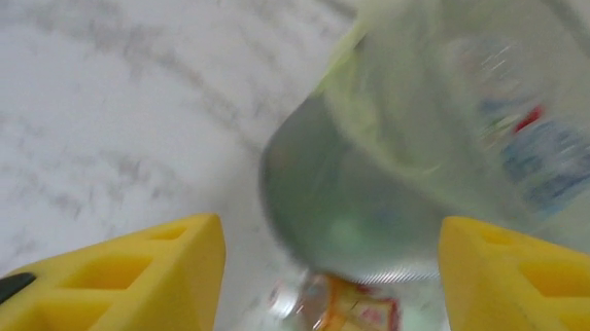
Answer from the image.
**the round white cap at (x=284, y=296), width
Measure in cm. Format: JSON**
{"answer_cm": 2.5}

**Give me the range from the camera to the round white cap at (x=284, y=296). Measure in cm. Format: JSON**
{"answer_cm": 36.1}

